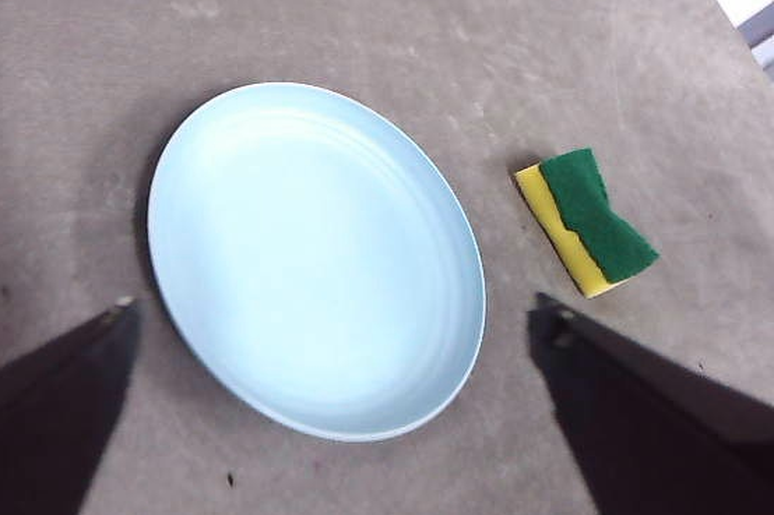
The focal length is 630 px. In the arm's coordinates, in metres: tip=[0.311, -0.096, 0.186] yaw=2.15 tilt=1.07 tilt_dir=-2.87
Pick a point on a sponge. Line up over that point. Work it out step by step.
Sponge: at (601, 250)
Where the gripper would land: (131, 481)
Gap right in the image ≈ 0.287 m
Gap up in the image ≈ 0.171 m
Image right, in the arm's axes = (cos(yaw), sin(yaw)) = (cos(2.15), sin(2.15)) = (-0.547, 0.837)
Image up, in the arm's axes = (-sin(yaw), cos(yaw)) = (-0.837, -0.547)
Move = gap right × image right + gap up × image up = 0.287 × (-0.547, 0.837) + 0.171 × (-0.837, -0.547) = (-0.300, 0.147) m
New position = tip + move = (0.311, -0.096) + (-0.300, 0.147) = (0.011, 0.051) m
Length of the move = √((-0.300)² + 0.147²) = 0.334 m
Lined up before the move (within 0.02 m)? 0.334 ≥ 0.02, so no
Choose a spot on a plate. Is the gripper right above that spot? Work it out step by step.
Plate: at (316, 251)
Where the gripper would land: (131, 481)
Gap right in the image ≈ 0.077 m
Gap up in the image ≈ 0.124 m
Image right, in the arm's axes = (cos(yaw), sin(yaw)) = (cos(2.15), sin(2.15)) = (-0.547, 0.837)
Image up, in the arm's axes = (-sin(yaw), cos(yaw)) = (-0.837, -0.547)
Move = gap right × image right + gap up × image up = 0.077 × (-0.547, 0.837) + 0.124 × (-0.837, -0.547) = (-0.146, -0.003) m
New position = tip + move = (0.311, -0.096) + (-0.146, -0.003) = (0.165, -0.099) m
Length of the move = √((-0.146)² + (-0.003)²) = 0.146 m
Lined up (within 0.02 m)? 0.146 ≥ 0.02, so no
